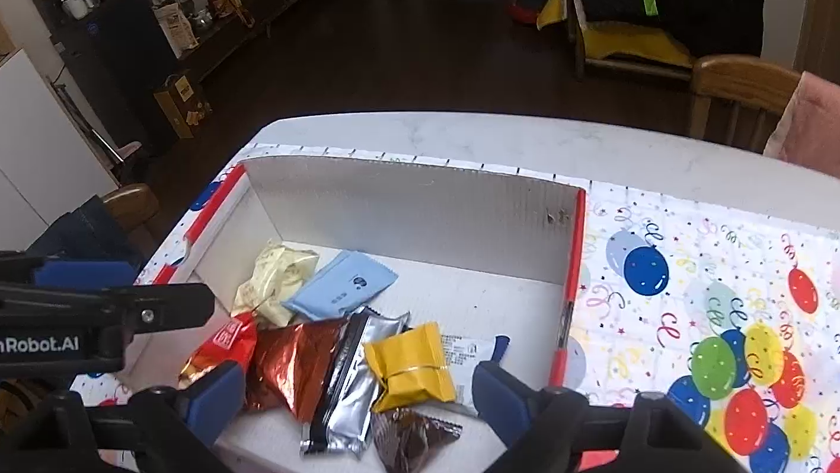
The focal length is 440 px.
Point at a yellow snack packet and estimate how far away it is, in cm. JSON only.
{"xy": [407, 362], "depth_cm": 28.8}
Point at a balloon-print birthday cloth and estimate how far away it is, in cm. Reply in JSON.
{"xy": [711, 306], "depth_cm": 28.0}
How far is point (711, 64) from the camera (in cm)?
45.4
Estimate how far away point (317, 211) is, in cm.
38.9
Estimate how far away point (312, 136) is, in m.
0.56
